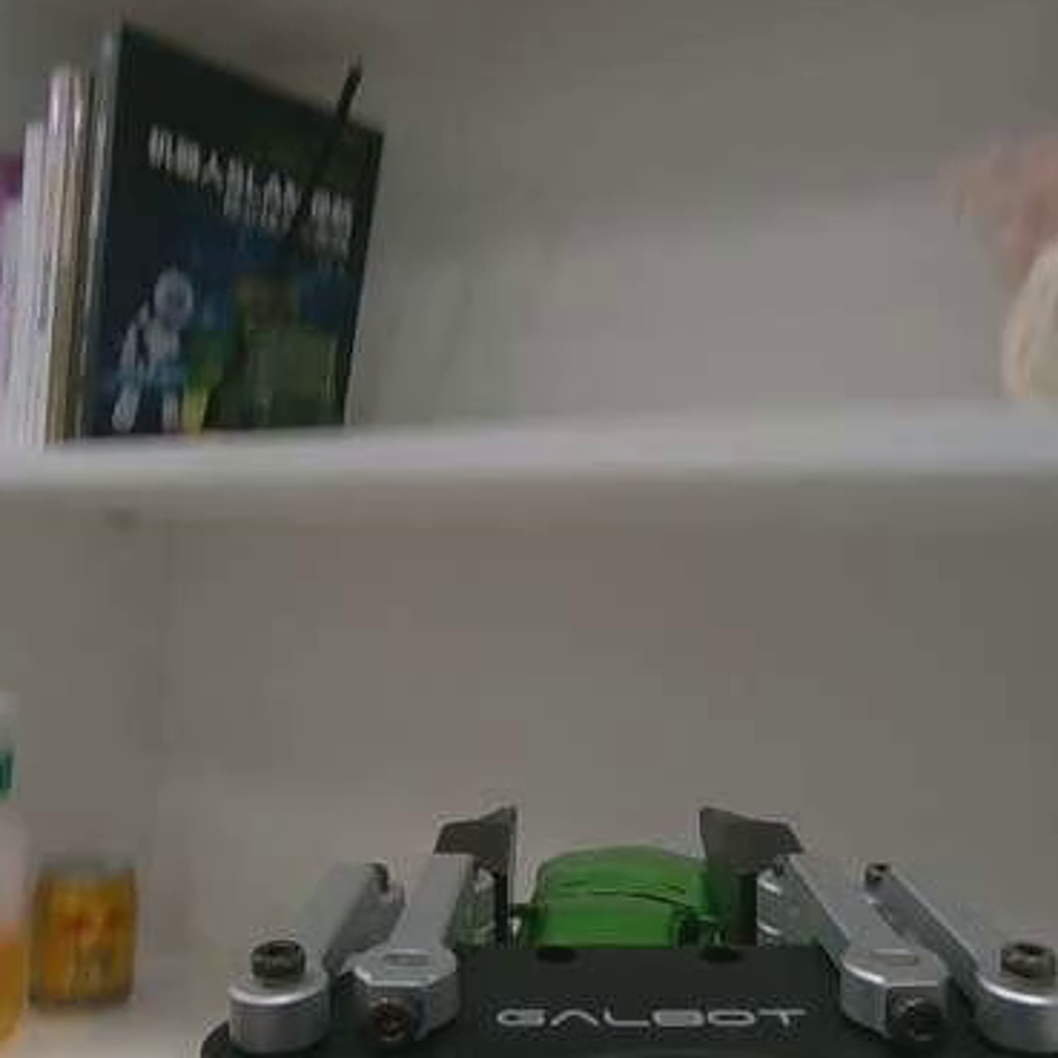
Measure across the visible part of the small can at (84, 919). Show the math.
Real size ≈ 9.2 cm
Edge pixels: (84, 855), (84, 1004)
Size in the image = 1004 - 855 = 149 px
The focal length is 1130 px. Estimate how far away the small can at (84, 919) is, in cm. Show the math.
Distance from the camera = focal length · real size / size in the image = 1130 · 9.2 / 149 = 69.8 cm
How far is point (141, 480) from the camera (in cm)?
53.9
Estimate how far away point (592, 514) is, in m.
0.55
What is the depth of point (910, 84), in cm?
57.2
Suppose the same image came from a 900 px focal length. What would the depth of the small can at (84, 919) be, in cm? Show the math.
Distance from the camera = focal length · real size / size in the image = 900 · 9.2 / 149 = 55.6 cm
